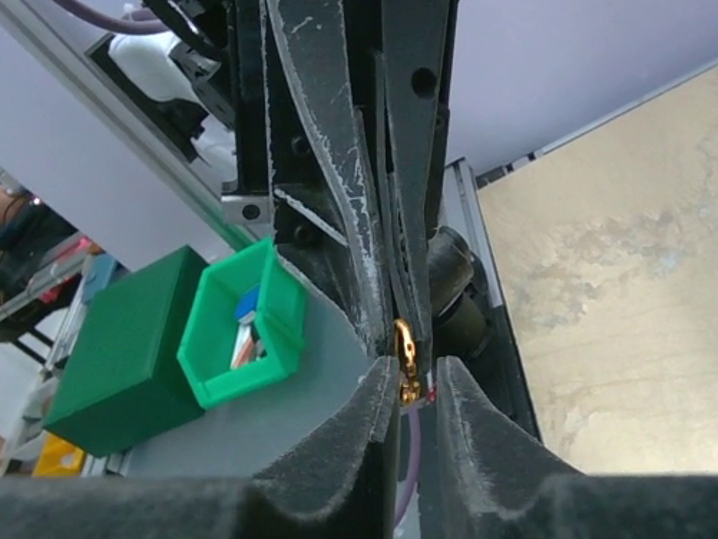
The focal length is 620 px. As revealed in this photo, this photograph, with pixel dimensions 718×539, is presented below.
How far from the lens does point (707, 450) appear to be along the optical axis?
0.40 m

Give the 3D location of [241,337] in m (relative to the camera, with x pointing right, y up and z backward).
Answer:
(-0.137, -0.081, -0.755)

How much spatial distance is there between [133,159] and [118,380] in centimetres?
27.5

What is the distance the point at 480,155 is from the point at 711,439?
0.47 m

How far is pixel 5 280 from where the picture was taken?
1466 millimetres

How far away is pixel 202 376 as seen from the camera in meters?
0.71

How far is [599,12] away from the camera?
66.6 cm

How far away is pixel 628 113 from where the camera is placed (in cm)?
67.1

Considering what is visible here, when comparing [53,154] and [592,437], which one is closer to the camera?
[592,437]

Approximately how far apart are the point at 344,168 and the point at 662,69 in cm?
67.9

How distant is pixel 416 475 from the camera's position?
51.5 cm

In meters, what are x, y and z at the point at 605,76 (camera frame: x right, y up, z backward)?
(0.289, 0.226, -0.712)

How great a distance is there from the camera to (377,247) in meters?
0.16

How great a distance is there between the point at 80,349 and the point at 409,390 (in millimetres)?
768

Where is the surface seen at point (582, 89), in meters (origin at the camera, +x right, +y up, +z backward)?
(0.265, 0.213, -0.723)

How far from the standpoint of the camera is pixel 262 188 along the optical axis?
0.22 m

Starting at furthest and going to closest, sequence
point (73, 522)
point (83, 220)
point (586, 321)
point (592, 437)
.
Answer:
1. point (83, 220)
2. point (586, 321)
3. point (592, 437)
4. point (73, 522)

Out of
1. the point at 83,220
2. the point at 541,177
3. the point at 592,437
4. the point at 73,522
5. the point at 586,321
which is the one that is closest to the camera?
the point at 73,522

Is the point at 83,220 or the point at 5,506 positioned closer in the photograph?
the point at 5,506

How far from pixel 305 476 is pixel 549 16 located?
0.70 metres

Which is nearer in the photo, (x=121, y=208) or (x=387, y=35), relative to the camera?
(x=387, y=35)

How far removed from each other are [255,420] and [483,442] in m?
0.63

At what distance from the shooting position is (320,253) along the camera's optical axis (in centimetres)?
20.7
